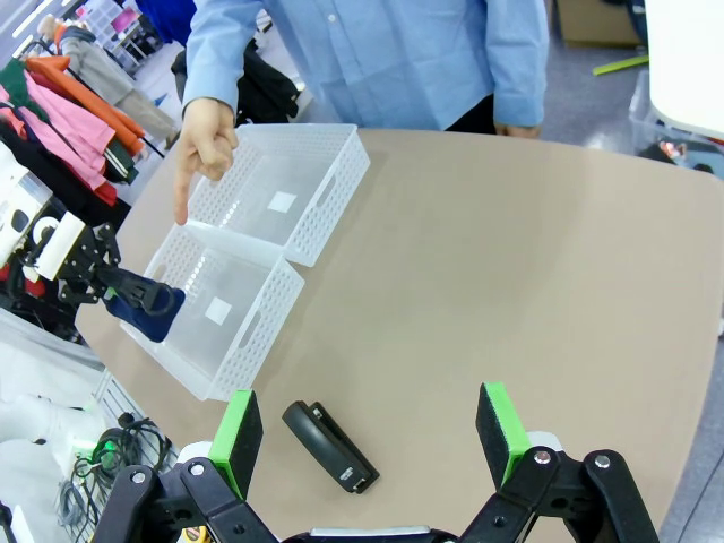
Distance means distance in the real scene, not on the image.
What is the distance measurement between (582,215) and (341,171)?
32.2cm

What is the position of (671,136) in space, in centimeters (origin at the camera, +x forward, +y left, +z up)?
(118.6, -118.2, 54.7)

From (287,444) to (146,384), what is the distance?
13.13 inches

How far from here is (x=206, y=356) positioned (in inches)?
23.30

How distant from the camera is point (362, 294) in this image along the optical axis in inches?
20.42

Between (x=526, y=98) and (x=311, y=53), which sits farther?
(x=311, y=53)

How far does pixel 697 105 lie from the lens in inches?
15.95

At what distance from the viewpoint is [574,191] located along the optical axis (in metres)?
0.444

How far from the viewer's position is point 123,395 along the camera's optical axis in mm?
867

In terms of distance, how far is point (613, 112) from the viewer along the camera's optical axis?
148.4 centimetres

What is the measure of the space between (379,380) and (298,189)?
1.175ft

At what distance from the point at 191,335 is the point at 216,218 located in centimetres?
22.3

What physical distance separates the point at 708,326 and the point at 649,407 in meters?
0.108

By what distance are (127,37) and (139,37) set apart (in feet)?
1.053

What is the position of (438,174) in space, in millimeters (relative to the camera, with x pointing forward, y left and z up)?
(548, -104, 144)

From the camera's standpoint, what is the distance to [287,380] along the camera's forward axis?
51.2 cm

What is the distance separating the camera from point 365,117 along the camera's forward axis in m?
0.650

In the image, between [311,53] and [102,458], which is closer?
[311,53]

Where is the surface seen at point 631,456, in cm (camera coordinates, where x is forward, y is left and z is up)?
(30.0, -25.2, -16.6)

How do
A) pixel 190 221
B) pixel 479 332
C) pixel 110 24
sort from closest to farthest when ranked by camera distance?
pixel 479 332, pixel 190 221, pixel 110 24

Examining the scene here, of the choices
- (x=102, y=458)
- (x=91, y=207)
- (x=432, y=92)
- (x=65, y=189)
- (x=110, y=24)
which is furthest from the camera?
(x=110, y=24)

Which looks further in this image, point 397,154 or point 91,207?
point 91,207

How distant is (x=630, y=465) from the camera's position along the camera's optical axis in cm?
29.7
